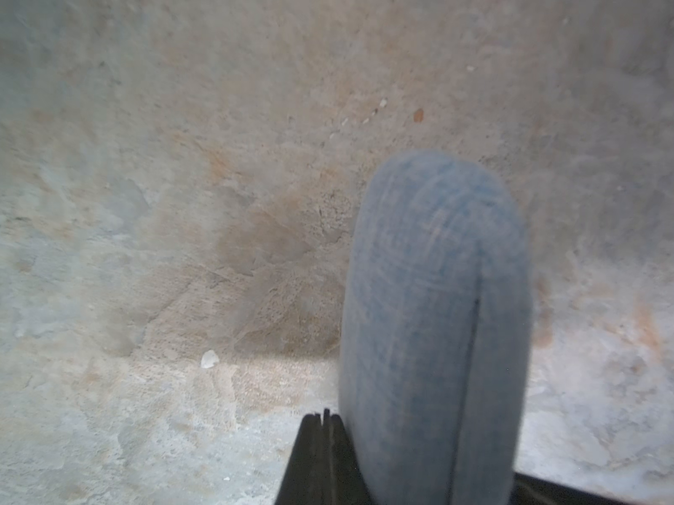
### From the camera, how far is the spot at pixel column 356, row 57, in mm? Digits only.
87

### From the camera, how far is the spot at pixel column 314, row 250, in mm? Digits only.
102

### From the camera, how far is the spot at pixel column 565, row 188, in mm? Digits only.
99

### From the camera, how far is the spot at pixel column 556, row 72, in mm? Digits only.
90

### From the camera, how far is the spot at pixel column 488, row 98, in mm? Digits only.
91

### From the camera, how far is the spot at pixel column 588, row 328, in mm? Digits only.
114

